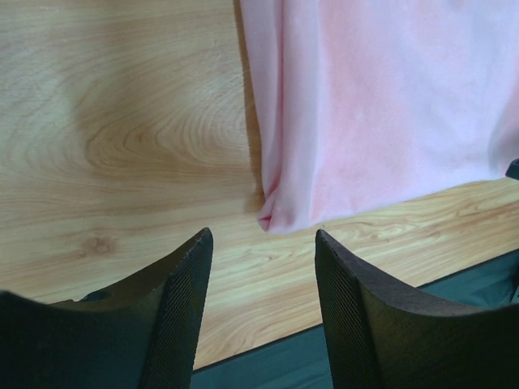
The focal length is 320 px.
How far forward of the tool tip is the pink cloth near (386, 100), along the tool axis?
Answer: around 74 mm
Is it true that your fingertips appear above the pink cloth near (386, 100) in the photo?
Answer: no
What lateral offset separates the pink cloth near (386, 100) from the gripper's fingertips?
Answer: right by 68 mm
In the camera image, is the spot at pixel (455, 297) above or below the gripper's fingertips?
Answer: below
